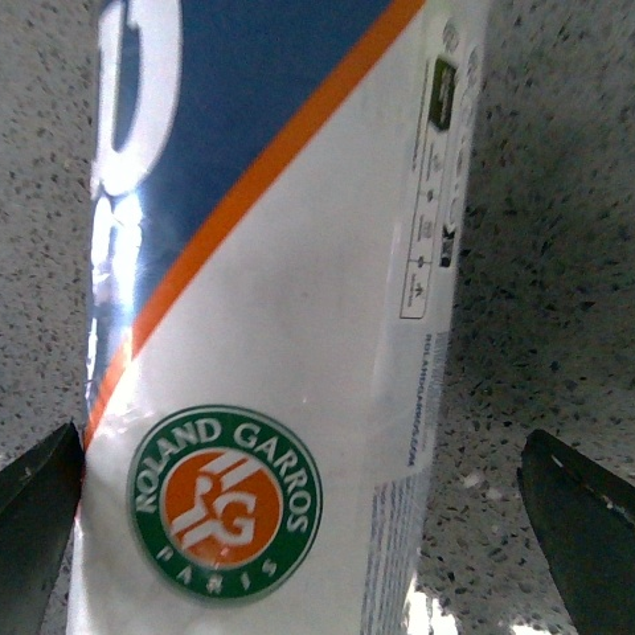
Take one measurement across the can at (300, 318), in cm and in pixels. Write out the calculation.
Real size ≈ 6.0 cm
Edge pixels: (90, 307), (448, 326)
Size in pixels = √((448 − 90)² + (326 − 307)²) = 359 px
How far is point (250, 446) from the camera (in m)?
0.078
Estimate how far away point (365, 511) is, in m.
0.083
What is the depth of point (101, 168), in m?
0.085
